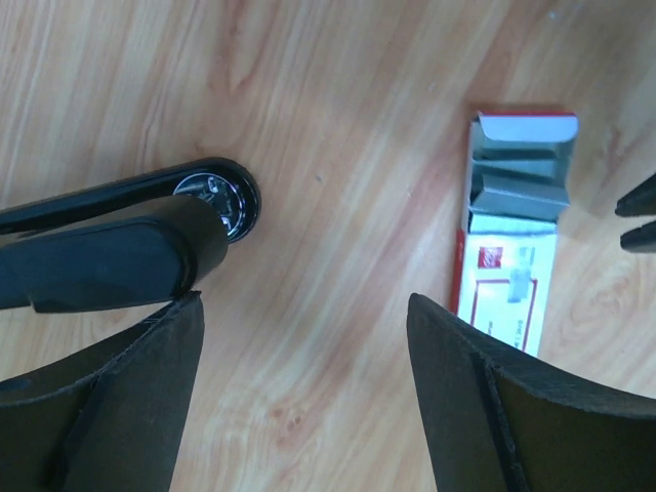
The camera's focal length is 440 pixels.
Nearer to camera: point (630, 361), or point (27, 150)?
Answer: Point (27, 150).
